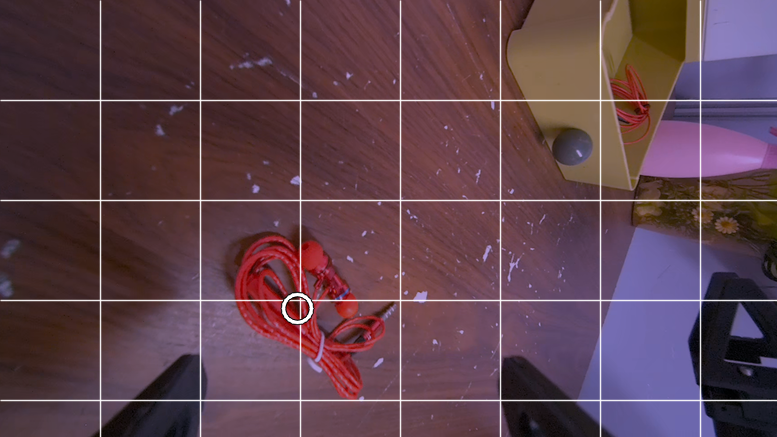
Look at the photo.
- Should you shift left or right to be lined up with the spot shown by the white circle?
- left
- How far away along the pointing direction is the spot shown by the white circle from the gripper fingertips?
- 4.3 cm
